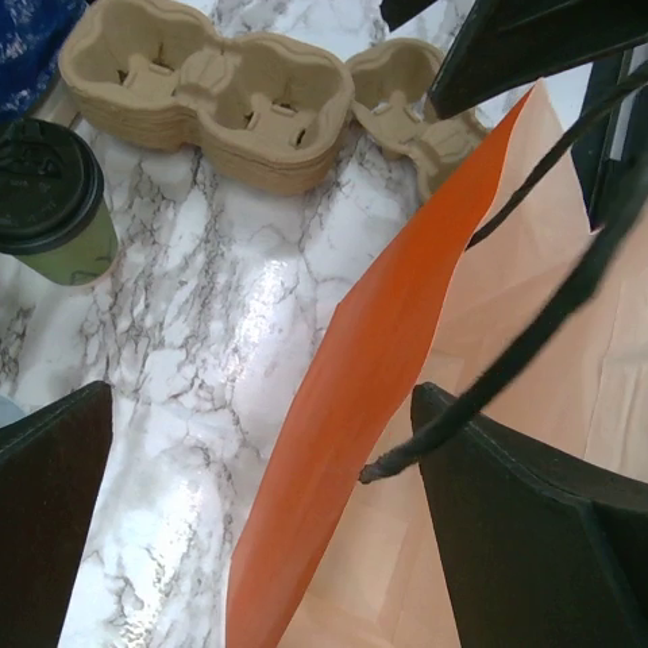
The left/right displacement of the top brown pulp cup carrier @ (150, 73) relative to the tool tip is 10 centimetres left.
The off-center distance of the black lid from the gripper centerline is 15 centimetres left.
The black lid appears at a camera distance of 32 centimetres.
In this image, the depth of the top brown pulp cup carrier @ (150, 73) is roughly 43 centimetres.
